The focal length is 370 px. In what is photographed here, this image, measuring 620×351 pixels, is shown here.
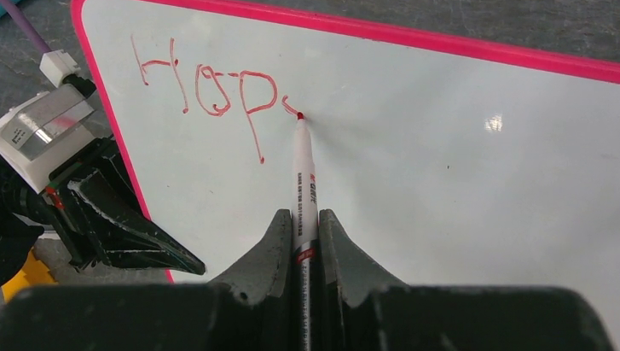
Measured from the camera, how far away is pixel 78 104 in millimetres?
237

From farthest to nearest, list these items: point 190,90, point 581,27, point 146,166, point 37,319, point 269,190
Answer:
1. point 581,27
2. point 146,166
3. point 269,190
4. point 190,90
5. point 37,319

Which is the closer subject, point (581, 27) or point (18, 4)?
point (581, 27)

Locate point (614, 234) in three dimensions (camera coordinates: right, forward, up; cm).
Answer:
(14.0, 16.7, -2.7)

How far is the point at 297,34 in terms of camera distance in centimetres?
15.7

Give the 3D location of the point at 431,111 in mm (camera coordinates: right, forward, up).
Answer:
(52, 159, 28)

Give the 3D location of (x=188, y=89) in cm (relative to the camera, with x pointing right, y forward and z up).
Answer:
(-6.5, 19.6, 4.6)

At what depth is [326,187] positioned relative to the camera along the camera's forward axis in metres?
0.209

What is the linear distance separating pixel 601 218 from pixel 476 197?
0.053m

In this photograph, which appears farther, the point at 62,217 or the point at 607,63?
the point at 62,217

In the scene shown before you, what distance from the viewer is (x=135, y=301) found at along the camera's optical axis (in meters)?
0.034

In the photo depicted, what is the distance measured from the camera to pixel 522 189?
0.168m

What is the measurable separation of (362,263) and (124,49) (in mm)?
175

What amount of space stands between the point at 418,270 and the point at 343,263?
15.4 centimetres

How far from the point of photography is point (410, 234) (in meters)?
0.210

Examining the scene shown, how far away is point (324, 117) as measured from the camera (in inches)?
7.06

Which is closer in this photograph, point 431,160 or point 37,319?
point 37,319

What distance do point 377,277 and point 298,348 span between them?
1.08 inches

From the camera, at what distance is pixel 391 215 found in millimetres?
206

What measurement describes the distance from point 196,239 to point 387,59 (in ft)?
0.690

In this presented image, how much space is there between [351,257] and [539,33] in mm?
376

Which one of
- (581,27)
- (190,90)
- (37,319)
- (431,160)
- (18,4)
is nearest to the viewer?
(37,319)

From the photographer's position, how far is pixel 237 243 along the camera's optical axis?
10.88 inches
